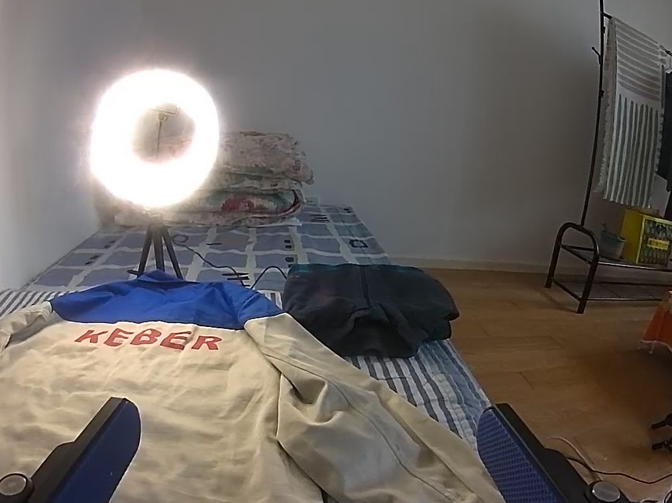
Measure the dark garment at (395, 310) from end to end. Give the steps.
Physical size: about 28.1 cm
Endpoints: (284, 309), (457, 311)
Size in pixels = sqrt((457 - 284)^2 + (311 - 309)^2) = 173 px
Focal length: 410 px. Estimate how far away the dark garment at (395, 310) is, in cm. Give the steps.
Depth = focal length * physical size / size in pixels = 410 * 28.1 / 173 = 66.6 cm
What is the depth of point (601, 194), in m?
1.678
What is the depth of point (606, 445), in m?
0.780
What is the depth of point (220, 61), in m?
1.527
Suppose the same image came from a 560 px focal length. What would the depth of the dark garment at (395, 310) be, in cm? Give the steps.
Depth = focal length * physical size / size in pixels = 560 * 28.1 / 173 = 91.0 cm
